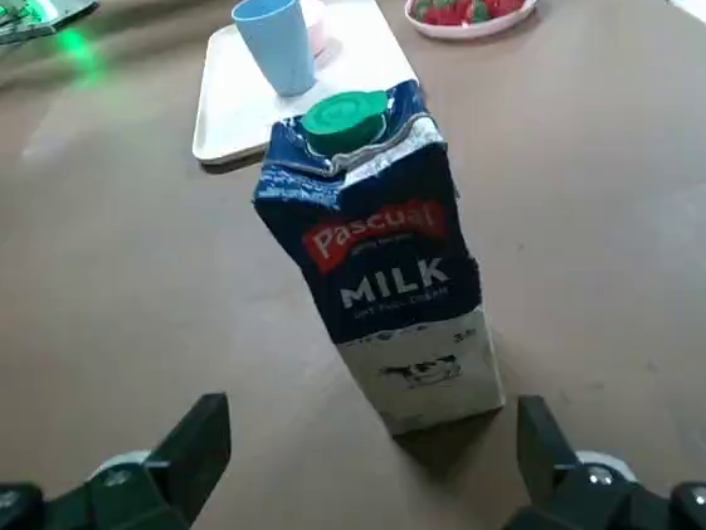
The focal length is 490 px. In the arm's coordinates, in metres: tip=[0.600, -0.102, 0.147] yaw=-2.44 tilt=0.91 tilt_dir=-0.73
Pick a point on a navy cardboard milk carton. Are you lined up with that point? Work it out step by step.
Navy cardboard milk carton: at (356, 199)
Going straight down, the gripper lands at: (438, 522)
Gap right in the image: about 0.000 m
Gap up in the image: about 0.051 m
Image right, in the arm's axes = (cos(yaw), sin(yaw)) = (cos(-2.44), sin(-2.44)) = (-0.764, -0.645)
Image up, in the arm's axes = (-sin(yaw), cos(yaw)) = (0.645, -0.764)
Move = gap right * image right + gap up * image up = 0.000 * (-0.764, -0.645) + 0.051 * (0.645, -0.764) = (0.033, -0.039) m
New position = tip + move = (0.600, -0.102) + (0.033, -0.039) = (0.633, -0.141) m
Length of the move = sqrt(0.033^2 + (-0.039)^2) = 0.051 m
Lined up (within 0.02 m)? 0.051 >= 0.02, so no
